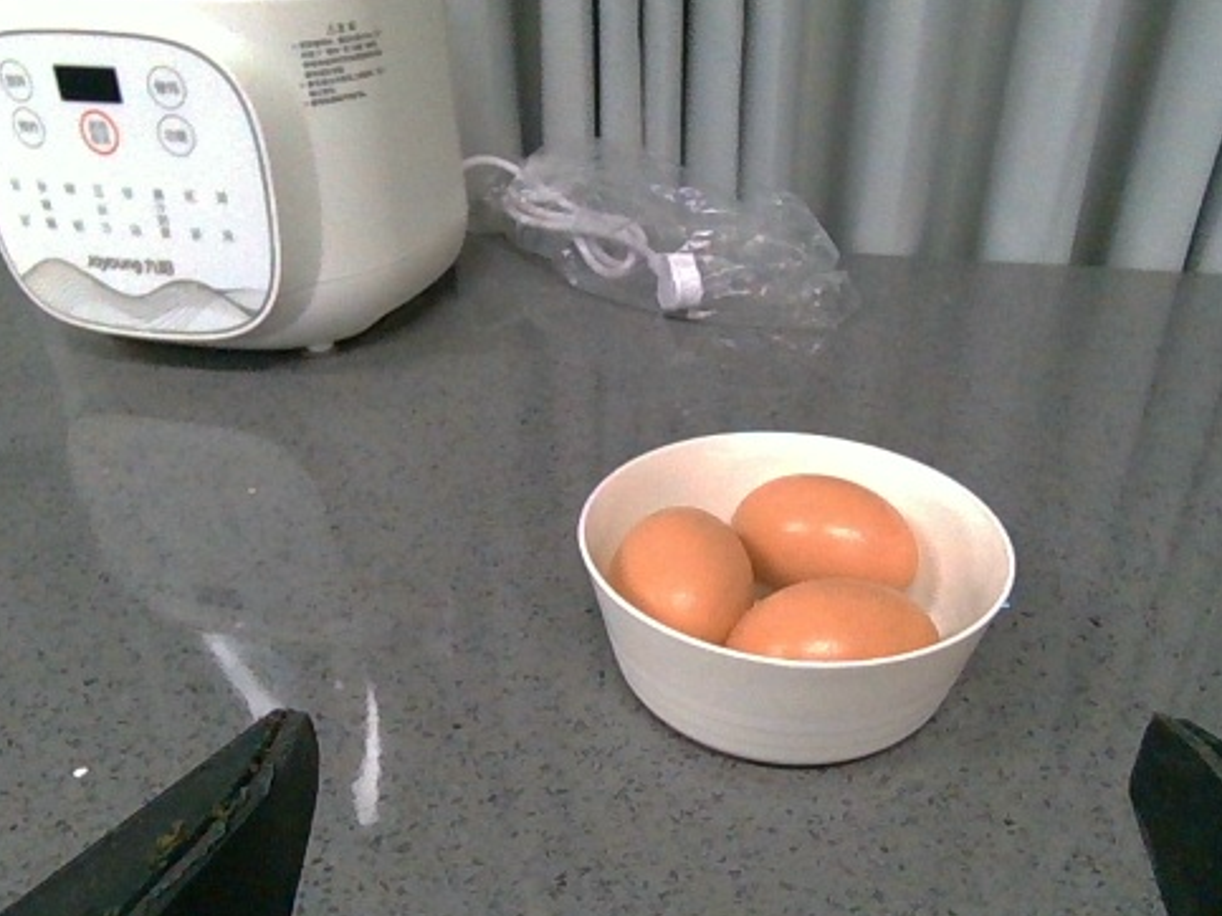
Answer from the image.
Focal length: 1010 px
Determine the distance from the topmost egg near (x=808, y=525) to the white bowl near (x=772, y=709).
72 mm.
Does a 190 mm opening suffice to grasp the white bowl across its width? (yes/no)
Yes.
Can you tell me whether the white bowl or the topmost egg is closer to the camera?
The white bowl.
